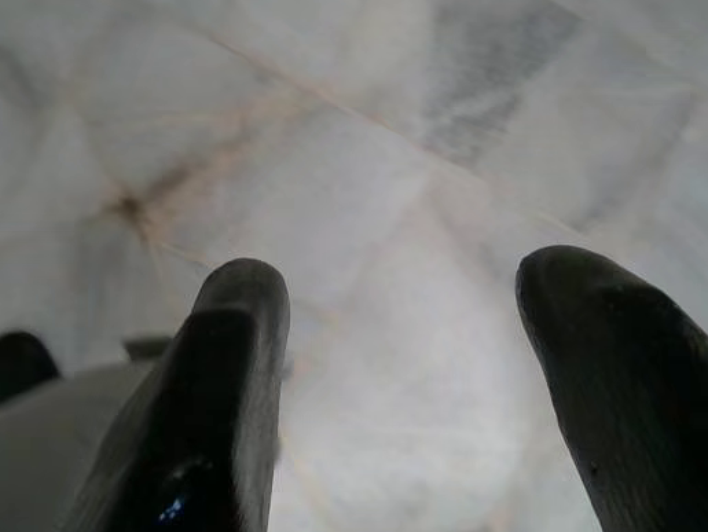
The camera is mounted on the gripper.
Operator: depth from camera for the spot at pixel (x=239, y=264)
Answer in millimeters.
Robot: 96
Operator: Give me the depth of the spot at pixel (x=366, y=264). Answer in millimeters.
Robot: 649
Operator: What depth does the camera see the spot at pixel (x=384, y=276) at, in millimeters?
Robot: 651
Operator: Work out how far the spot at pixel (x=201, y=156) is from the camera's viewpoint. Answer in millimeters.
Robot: 627
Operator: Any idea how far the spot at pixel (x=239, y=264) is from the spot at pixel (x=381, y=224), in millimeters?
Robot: 560
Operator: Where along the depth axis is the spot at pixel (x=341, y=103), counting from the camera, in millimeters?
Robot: 649
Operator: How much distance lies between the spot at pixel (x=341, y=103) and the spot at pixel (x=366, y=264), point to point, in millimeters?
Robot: 192
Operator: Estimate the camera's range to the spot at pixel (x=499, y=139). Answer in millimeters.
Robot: 674
